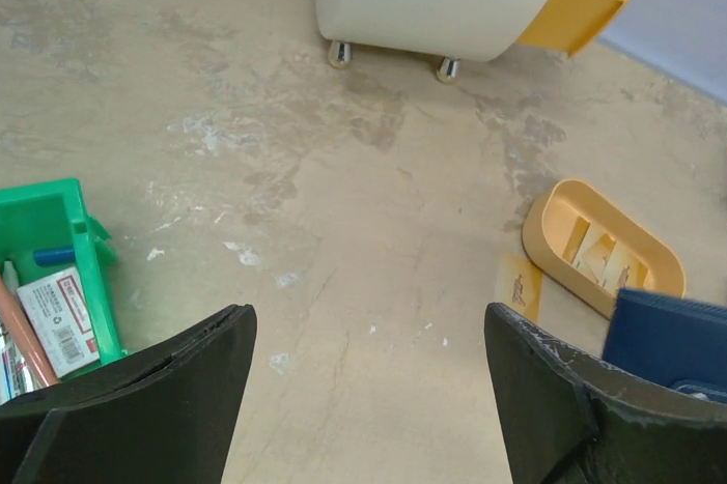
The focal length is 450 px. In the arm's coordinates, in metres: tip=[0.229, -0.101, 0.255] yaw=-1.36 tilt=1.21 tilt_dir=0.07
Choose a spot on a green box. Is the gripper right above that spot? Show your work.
Green box: pixel (21, 220)
Going straight down, the gripper lands at: (280, 368)
Error right in the picture ≈ -0.178 m
Error up in the picture ≈ 0.082 m
Picture right, in the arm's axes = (cos(yaw), sin(yaw)) = (cos(-1.36), sin(-1.36)) = (0.209, -0.978)
Picture up, in the arm's axes = (-sin(yaw), cos(yaw)) = (0.978, 0.209)
Move = error right × picture right + error up × picture up = -0.178 × (0.209, -0.978) + 0.082 × (0.978, 0.209) = (0.043, 0.191) m
New position = tip + move = (0.229, -0.101) + (0.043, 0.191) = (0.272, 0.090) m
Distance to move = √(0.043² + 0.191²) = 0.196 m
Lined up (within 0.02 m)? 0.196 ≥ 0.02, so no
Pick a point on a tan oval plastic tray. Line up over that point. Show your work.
Tan oval plastic tray: pixel (597, 253)
Going straight down, the gripper lands at: (280, 368)
Error right in the picture ≈ 0.338 m
Error up in the picture ≈ 0.132 m
Picture right, in the arm's axes = (cos(yaw), sin(yaw)) = (cos(-1.36), sin(-1.36)) = (0.209, -0.978)
Picture up, in the arm's axes = (-sin(yaw), cos(yaw)) = (0.978, 0.209)
Move = error right × picture right + error up × picture up = 0.338 × (0.209, -0.978) + 0.132 × (0.978, 0.209) = (0.200, -0.303) m
New position = tip + move = (0.229, -0.101) + (0.200, -0.303) = (0.429, -0.404) m
Distance to move = √(0.200² + (-0.303)²) = 0.363 m
Already lined up (within 0.02 m)? 0.363 ≥ 0.02, so no
